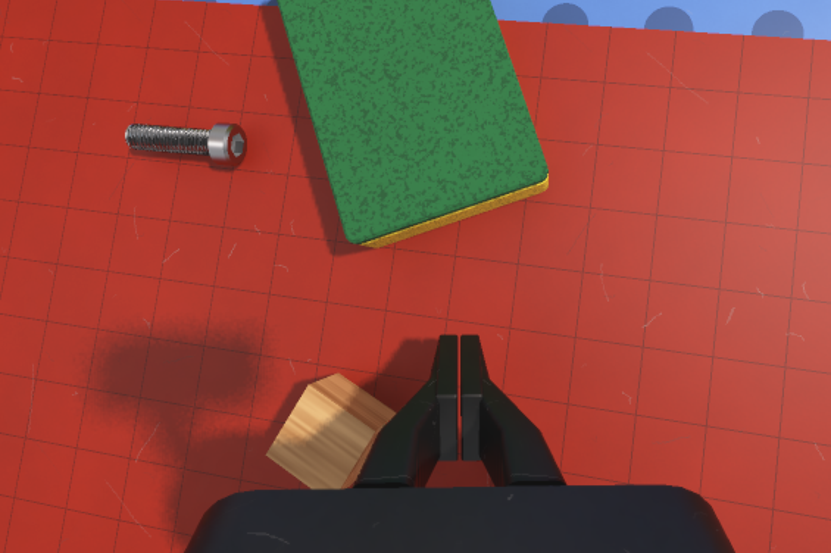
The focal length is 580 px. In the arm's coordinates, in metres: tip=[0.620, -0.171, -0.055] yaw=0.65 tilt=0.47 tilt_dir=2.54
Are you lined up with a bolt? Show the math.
Bolt: pixel (191, 141)
Spot straight below the gripper: (471, 353)
Offset right in the picture: about -0.101 m
Offset up in the picture: about 0.077 m
Picture right, in the arm's axes = (cos(yaw), sin(yaw)) = (cos(0.65), sin(0.65)) = (0.796, 0.605)
Picture up, in the arm's axes = (-sin(yaw), cos(yaw)) = (-0.605, 0.796)
Move = offset right * picture right + offset up * picture up = -0.101 * (0.796, 0.605) + 0.077 * (-0.605, 0.796) = (-0.127, 0.000) m
Goal = tip + move = (0.620, -0.171) + (-0.127, 0.000) = (0.493, -0.171) m
Distance to move = sqrt((-0.127)^2 + 0.000^2) = 0.127 m
Lined up (within 0.02 m)? 0.127 >= 0.02, so no
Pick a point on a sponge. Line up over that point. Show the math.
Sponge: pixel (406, 72)
Spot straight below the gripper: (471, 353)
Offset right in the picture: about -0.017 m
Offset up in the picture: about 0.092 m
Picture right, in the arm's axes = (cos(yaw), sin(yaw)) = (cos(0.65), sin(0.65)) = (0.796, 0.605)
Picture up, in the arm's axes = (-sin(yaw), cos(yaw)) = (-0.605, 0.796)
Move = offset right * picture right + offset up * picture up = -0.017 * (0.796, 0.605) + 0.092 * (-0.605, 0.796) = (-0.069, 0.063) m
Goal = tip + move = (0.620, -0.171) + (-0.069, 0.063) = (0.551, -0.108) m
Distance to move = sqrt((-0.069)^2 + 0.063^2) = 0.093 m
Lined up to begin with (within 0.02 m)? 0.093 >= 0.02, so no
